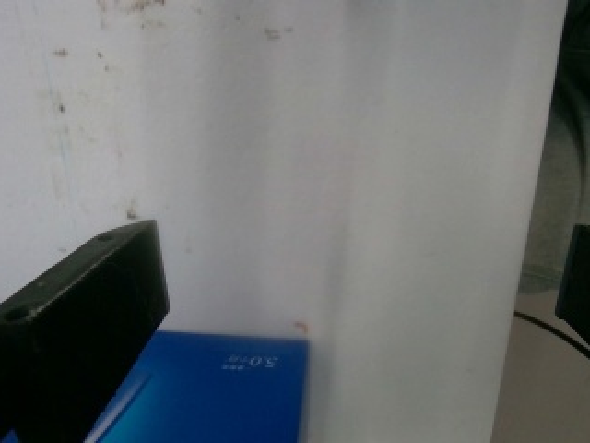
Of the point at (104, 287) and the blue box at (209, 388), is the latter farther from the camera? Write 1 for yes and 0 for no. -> 1
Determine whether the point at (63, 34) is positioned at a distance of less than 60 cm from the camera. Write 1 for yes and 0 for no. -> 1
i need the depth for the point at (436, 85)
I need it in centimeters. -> Around 22.7 cm.
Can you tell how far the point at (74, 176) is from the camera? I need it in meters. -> 0.266 m or so.
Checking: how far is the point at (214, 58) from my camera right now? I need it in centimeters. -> I'd estimate 23.6 cm.
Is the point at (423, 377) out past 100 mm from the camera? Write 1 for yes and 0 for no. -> 1
